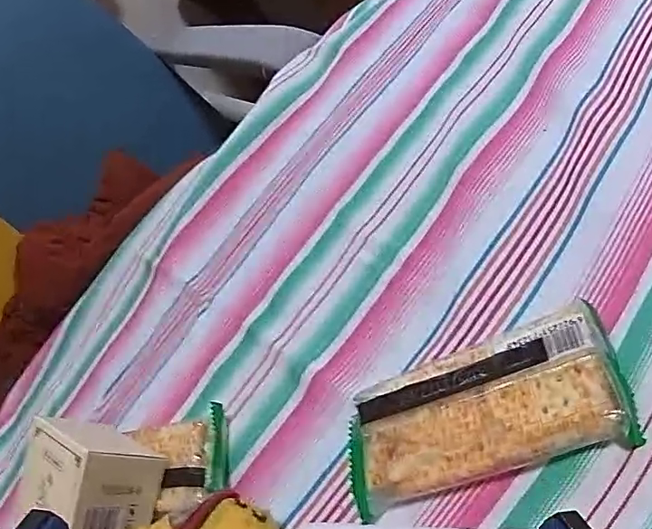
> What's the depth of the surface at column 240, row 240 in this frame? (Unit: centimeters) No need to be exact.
36 centimeters
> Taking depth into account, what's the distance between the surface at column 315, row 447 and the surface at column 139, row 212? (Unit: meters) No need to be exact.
0.30 meters
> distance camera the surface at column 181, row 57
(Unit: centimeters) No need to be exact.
79 centimeters
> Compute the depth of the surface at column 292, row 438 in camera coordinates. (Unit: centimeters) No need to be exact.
25 centimeters
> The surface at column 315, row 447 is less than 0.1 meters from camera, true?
no
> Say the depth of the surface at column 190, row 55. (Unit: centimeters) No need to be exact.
74 centimeters
